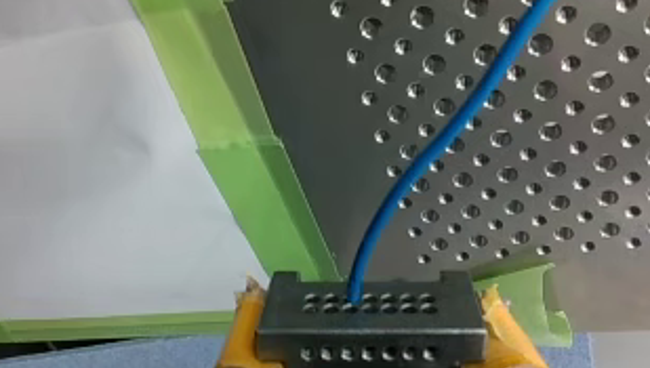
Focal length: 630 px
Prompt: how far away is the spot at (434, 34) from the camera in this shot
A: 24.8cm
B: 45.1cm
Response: A

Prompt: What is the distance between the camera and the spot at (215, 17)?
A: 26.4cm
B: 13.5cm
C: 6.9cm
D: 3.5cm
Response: A

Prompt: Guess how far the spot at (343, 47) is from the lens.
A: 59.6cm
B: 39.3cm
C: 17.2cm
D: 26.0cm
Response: D

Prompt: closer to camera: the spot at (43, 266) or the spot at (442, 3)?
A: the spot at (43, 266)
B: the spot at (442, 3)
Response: B

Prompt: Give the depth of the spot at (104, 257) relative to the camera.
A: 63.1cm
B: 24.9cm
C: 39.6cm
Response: C

